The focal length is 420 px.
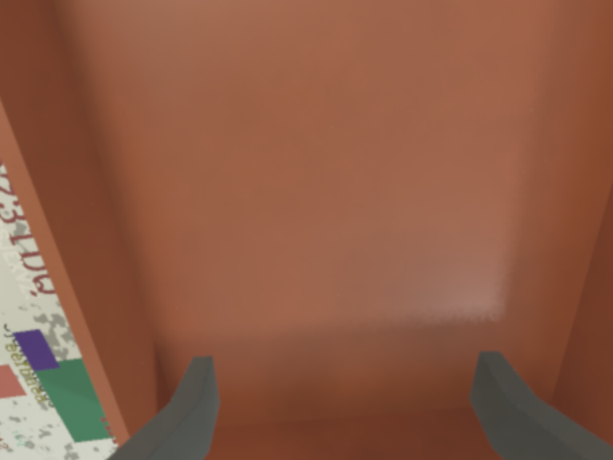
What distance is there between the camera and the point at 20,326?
0.225 m

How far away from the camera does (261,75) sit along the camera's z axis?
0.179 m

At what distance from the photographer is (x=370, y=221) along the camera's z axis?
208mm

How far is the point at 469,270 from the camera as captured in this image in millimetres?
222

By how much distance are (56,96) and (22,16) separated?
2.7cm

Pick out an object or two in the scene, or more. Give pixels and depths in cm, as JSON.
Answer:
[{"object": "bin", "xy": [356, 183], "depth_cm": 20.0}]

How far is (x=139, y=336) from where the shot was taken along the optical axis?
0.210m

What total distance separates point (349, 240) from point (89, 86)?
135mm

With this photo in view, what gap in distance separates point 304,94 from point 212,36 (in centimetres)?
4.3

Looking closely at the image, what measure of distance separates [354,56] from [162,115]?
0.085 metres

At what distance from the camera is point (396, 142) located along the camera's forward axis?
7.60 inches

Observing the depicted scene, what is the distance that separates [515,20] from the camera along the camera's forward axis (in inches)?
6.94

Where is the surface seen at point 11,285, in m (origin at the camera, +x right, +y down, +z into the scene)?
(-0.156, 0.030, 0.215)

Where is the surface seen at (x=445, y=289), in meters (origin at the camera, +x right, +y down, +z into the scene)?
(0.075, 0.033, 0.226)

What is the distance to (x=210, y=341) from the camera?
23.2 centimetres
